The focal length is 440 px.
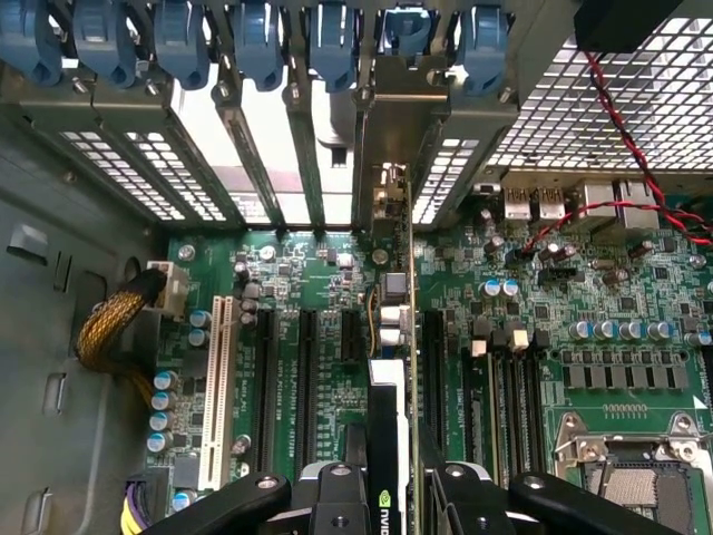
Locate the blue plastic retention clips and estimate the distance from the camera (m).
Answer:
(334,39), 0.110 m

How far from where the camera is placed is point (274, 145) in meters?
0.154

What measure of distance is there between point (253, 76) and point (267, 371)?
0.139 metres

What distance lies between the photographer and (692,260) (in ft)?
0.763

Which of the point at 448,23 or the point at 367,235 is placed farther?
the point at 367,235

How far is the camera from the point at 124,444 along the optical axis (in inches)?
7.65

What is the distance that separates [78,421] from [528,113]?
0.206 m

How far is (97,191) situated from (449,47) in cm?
14.4

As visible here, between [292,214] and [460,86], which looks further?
[292,214]

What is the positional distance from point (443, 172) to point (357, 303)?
8.5 centimetres

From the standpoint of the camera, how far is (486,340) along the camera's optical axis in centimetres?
21.6

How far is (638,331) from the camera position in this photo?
21.8 centimetres

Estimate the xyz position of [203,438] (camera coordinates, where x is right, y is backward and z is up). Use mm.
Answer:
(-68, -194, -74)

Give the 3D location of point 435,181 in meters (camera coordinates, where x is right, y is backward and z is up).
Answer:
(0.031, -0.173, 0.036)

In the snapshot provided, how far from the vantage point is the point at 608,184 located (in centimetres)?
21.1

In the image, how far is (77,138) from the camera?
141 mm

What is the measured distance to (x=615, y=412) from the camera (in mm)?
213

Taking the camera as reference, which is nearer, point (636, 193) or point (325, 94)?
point (325, 94)
